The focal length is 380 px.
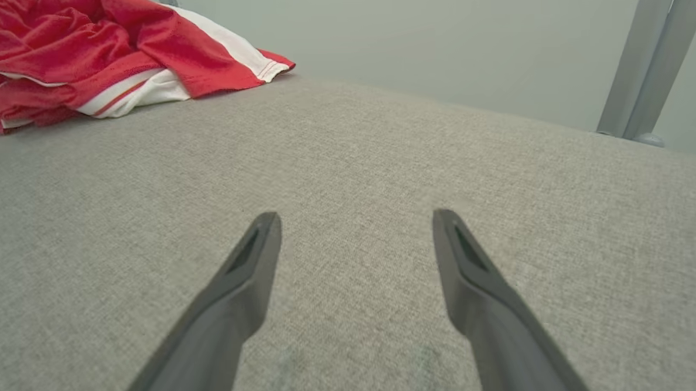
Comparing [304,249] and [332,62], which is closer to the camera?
[304,249]

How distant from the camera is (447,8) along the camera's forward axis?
59.0 cm

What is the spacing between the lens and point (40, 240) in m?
0.202

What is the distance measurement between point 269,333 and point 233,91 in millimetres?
286

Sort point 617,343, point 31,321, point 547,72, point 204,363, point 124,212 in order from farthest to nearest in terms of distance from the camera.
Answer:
point 547,72 → point 124,212 → point 31,321 → point 617,343 → point 204,363

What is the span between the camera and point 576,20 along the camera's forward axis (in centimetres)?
50.4

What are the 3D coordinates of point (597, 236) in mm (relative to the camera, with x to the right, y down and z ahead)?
(116, 19, 177)

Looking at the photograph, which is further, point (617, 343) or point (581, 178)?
point (581, 178)

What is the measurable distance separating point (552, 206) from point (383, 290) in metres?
0.104

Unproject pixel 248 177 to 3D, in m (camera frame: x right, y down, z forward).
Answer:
(-0.061, -0.011, 0.234)

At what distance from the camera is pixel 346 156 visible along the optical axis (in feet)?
0.816

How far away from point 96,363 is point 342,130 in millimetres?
202

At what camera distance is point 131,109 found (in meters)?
0.335

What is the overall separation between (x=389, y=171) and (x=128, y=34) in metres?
0.311

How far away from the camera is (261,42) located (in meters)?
0.842

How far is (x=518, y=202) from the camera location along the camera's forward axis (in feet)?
0.658

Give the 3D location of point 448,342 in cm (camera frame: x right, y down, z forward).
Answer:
(3.6, 5.3, 13.7)

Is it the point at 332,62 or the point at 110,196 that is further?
the point at 332,62

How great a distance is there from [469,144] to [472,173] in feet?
0.132

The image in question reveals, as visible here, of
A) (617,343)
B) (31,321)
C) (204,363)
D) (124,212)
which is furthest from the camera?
(124,212)

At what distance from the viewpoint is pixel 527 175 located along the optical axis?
0.734 feet

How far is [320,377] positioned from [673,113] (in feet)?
1.973

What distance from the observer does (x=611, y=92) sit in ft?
1.713
